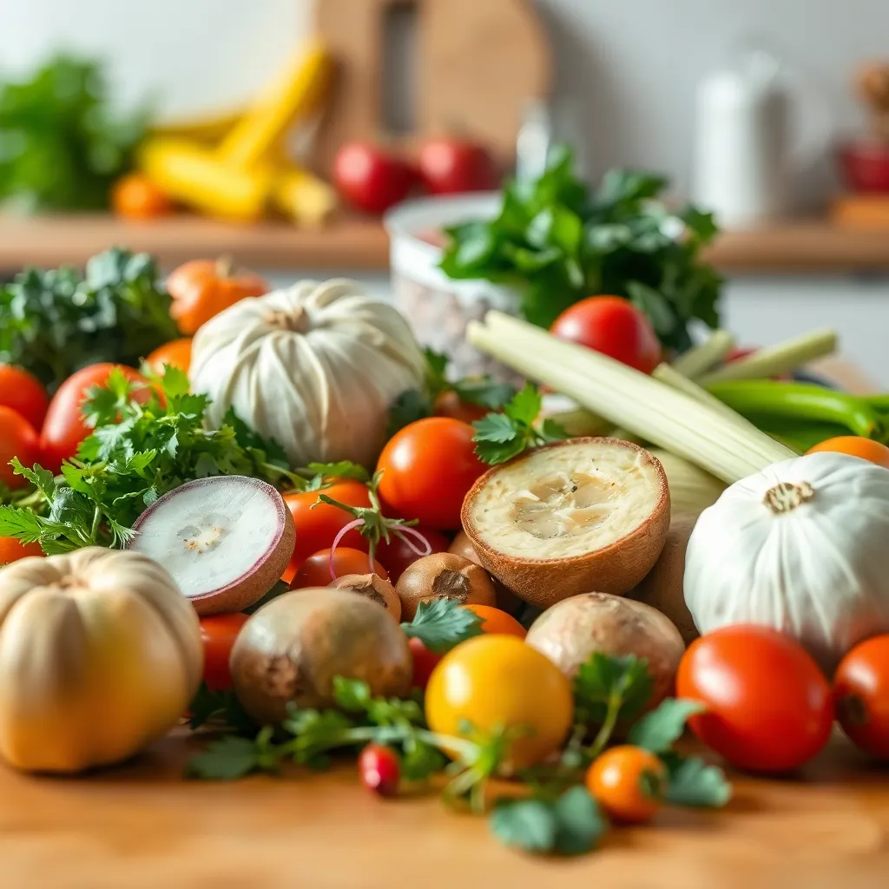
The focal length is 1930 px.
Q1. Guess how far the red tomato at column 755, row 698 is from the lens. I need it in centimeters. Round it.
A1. about 65 centimeters

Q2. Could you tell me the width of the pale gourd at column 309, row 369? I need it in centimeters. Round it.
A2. about 10 centimeters

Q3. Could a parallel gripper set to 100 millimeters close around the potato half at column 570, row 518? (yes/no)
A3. yes

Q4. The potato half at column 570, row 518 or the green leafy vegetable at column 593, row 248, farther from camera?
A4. the green leafy vegetable

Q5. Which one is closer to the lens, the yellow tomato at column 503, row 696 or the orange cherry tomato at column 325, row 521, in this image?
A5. the yellow tomato

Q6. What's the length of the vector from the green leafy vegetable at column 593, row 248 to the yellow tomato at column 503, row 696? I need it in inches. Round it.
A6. about 19 inches

